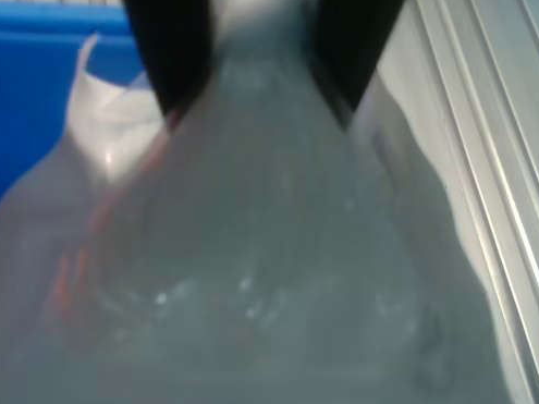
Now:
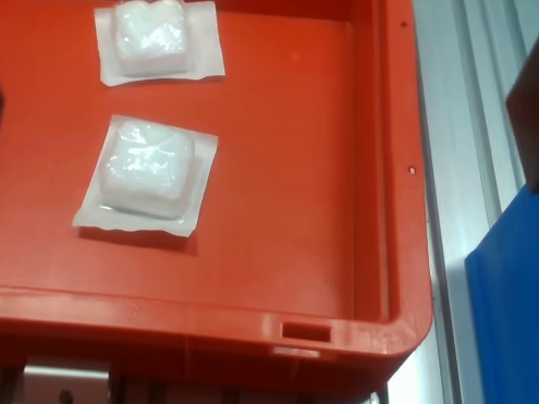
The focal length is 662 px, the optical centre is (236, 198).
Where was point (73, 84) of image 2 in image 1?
out of view
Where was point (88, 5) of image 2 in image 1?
out of view
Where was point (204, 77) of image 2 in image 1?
out of view
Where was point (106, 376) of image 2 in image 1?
out of view
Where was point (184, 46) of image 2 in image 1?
out of view
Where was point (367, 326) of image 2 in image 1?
out of view
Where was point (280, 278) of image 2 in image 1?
out of view
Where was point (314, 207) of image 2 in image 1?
out of view
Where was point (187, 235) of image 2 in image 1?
out of view
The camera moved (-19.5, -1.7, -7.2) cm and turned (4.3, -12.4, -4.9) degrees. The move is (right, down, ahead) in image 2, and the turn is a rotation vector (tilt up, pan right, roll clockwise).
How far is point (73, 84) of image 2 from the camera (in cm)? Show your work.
In image 1: out of view, so can't triangulate
Estimated depth ≈ 45.5 cm
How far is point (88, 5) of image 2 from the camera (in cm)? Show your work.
In image 1: out of view, so can't triangulate
Estimated depth ≈ 49.3 cm
